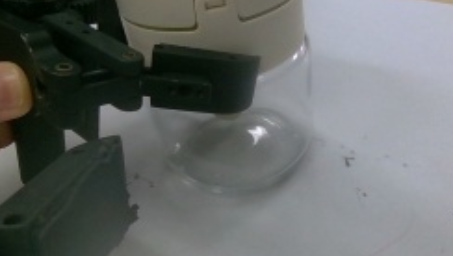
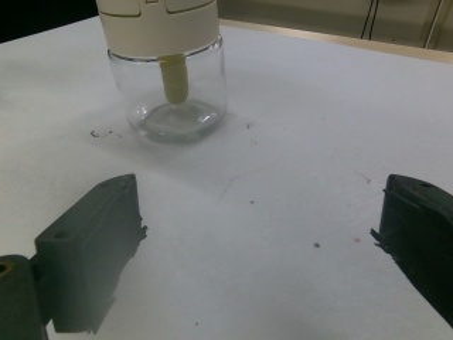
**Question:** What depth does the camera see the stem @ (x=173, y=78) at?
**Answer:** 211 millimetres.

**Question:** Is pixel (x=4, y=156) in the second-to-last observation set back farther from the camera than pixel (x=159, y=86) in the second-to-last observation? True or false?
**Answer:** True.

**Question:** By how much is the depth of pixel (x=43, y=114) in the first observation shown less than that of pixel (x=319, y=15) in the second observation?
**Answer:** 1253 millimetres.

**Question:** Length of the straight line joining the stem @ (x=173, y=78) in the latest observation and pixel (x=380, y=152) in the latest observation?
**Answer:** 156 millimetres.

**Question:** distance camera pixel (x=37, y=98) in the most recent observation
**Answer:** 324 millimetres.

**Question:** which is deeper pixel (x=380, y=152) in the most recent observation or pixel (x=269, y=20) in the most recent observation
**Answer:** Pixel (x=269, y=20) in the most recent observation.

